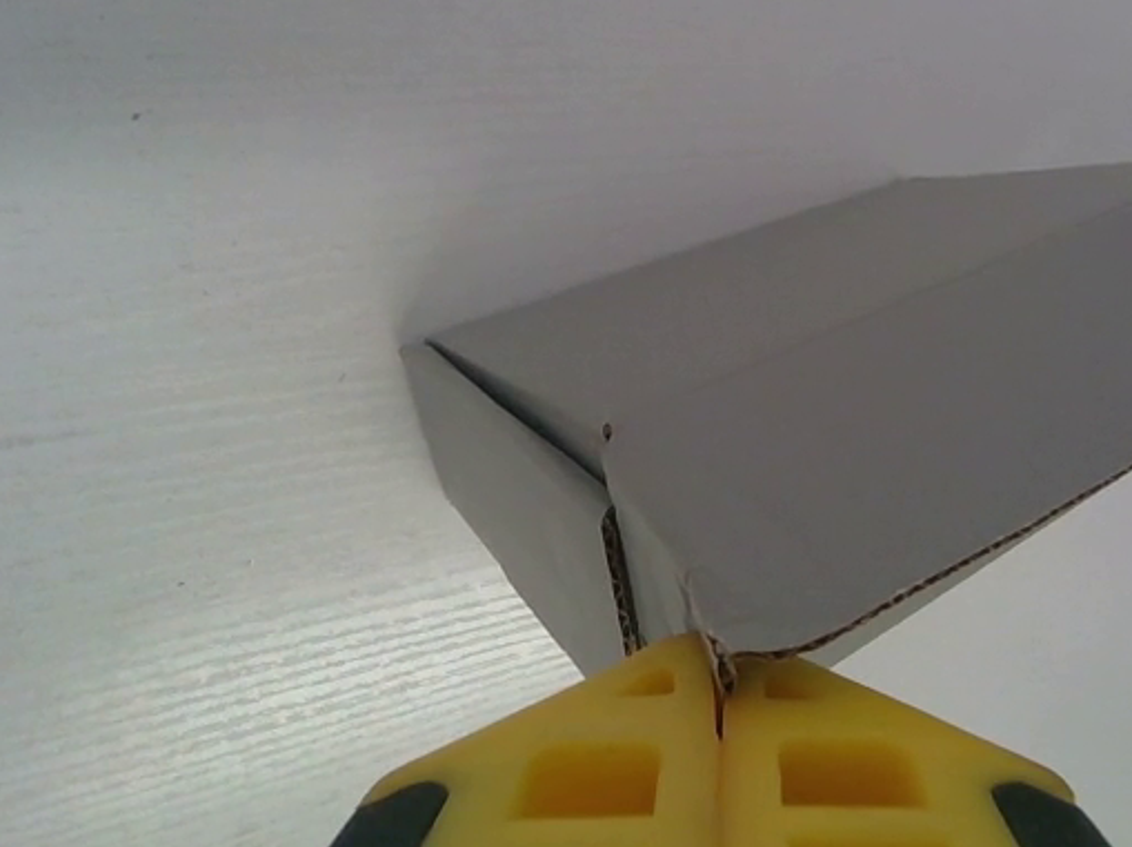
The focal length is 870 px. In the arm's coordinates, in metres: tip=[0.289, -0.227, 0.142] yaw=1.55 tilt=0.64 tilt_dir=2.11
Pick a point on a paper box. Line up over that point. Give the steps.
Paper box: pixel (759, 439)
Going straight down, the gripper lands at: (582, 595)
Offset right in the picture ≈ 0.013 m
Offset up in the picture ≈ 0.024 m
Picture right, in the arm's axes = (cos(yaw), sin(yaw)) = (cos(1.55), sin(1.55)) = (0.021, 1.000)
Picture up, in the arm's axes = (-sin(yaw), cos(yaw)) = (-1.000, 0.021)
Move = offset right × picture right + offset up × picture up = 0.013 × (0.021, 1.000) + 0.024 × (-1.000, 0.021) = (-0.024, 0.014) m
Target = tip + move = (0.289, -0.227) + (-0.024, 0.014) = (0.265, -0.213) m
Length of the move = √((-0.024)² + 0.014²) = 0.028 m
Lined up to begin with (within 0.02 m)? 0.028 ≥ 0.02, so no
